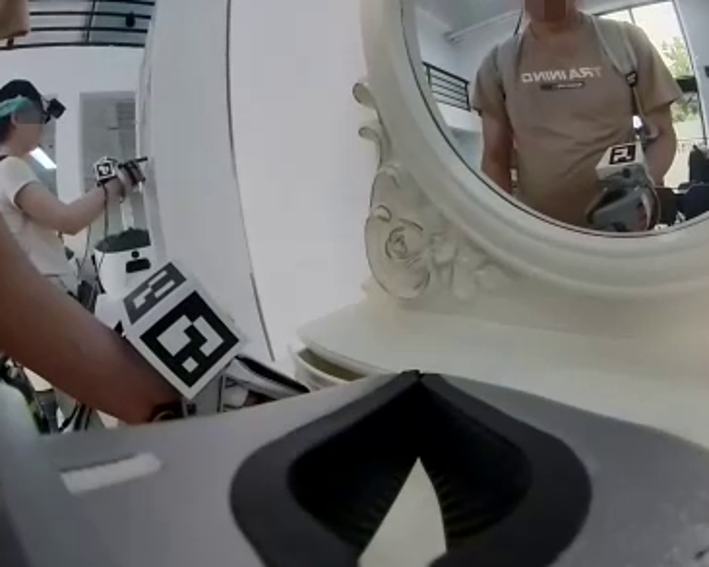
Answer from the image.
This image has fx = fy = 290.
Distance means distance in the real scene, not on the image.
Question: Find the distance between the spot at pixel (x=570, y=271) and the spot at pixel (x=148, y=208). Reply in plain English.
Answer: Just about 1.013 metres.

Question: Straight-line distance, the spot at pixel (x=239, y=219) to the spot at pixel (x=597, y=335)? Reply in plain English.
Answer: That's roughly 0.987 metres.

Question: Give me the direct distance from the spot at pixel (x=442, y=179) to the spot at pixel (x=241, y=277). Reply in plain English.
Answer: The distance is about 0.848 metres.

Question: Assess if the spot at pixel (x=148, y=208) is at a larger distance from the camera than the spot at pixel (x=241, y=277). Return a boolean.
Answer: false

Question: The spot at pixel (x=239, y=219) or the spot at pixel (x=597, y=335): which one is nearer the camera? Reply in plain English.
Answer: The spot at pixel (x=597, y=335), I think.

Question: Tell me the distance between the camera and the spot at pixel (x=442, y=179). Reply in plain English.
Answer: Roughly 0.286 metres from the viewpoint.

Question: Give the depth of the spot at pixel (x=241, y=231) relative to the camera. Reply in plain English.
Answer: Looks like 0.961 metres.

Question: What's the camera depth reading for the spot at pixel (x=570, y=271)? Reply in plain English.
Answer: Its depth is about 0.211 metres.

